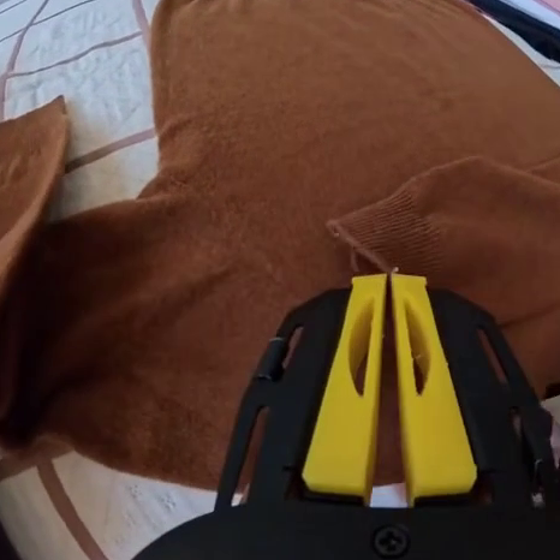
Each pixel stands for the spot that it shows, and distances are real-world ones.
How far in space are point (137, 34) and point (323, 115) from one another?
29.5 centimetres

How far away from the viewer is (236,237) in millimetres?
224

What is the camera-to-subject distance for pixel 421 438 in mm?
63

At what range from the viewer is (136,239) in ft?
0.711

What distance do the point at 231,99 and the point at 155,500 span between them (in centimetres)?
31.0

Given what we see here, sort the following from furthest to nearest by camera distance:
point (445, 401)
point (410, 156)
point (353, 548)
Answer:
point (410, 156) > point (445, 401) > point (353, 548)

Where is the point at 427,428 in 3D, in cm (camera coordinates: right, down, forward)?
(3.1, 3.3, 6.5)

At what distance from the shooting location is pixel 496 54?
387mm

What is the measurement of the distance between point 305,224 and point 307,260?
0.028m

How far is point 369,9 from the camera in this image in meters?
0.402

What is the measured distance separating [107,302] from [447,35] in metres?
0.555

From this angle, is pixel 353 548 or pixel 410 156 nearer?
pixel 353 548

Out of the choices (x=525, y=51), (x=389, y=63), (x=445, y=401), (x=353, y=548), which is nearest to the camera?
(x=353, y=548)

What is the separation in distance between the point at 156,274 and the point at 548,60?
2.625ft

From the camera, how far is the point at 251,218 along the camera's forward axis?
0.230 meters

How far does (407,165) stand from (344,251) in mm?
109

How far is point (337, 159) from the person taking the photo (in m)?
0.259

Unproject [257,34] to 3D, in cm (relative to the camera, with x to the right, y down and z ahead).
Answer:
(-4.4, -28.5, 34.2)

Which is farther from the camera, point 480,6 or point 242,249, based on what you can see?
point 480,6

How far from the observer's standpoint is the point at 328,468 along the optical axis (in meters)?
0.063

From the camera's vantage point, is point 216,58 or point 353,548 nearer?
point 353,548

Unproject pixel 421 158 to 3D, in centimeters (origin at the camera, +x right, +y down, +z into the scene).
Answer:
(12.0, -11.0, 26.8)

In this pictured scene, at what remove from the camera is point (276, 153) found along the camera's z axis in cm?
25.8
